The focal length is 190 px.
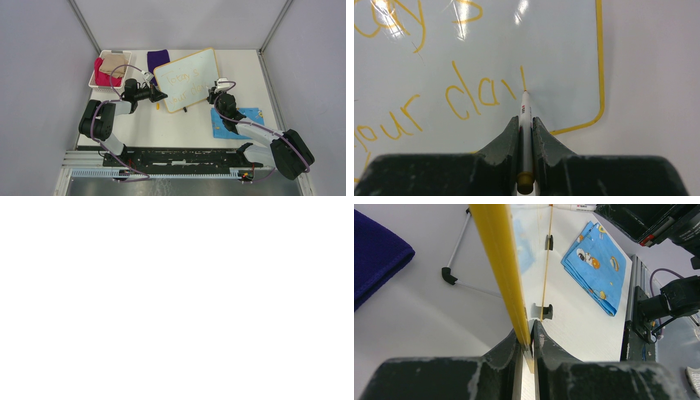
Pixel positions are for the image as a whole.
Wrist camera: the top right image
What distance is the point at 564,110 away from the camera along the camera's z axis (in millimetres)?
225

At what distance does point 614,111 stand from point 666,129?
0.078 metres

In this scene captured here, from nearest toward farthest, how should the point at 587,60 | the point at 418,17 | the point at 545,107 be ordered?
the point at 418,17, the point at 587,60, the point at 545,107

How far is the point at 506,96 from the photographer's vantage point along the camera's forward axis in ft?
0.694

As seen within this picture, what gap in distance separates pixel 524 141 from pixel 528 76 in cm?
10.4

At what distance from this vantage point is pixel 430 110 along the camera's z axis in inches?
8.41

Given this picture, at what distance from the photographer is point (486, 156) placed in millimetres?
73

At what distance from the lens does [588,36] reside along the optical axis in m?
0.188

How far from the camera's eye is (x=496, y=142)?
0.092 metres

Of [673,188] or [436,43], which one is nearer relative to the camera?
[673,188]

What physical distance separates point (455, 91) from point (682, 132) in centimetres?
32.5

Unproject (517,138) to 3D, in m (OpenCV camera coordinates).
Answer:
(-0.005, 0.023, 0.107)

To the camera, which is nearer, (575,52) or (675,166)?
(575,52)

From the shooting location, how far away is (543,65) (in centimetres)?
19.9

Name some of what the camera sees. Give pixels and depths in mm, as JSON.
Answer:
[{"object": "white marker", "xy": [526, 120], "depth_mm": 141}]

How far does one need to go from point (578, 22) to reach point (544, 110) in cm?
10.3

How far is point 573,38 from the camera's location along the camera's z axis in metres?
0.188

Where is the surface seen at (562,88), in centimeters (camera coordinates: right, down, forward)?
(4.1, -1.1, 21.2)
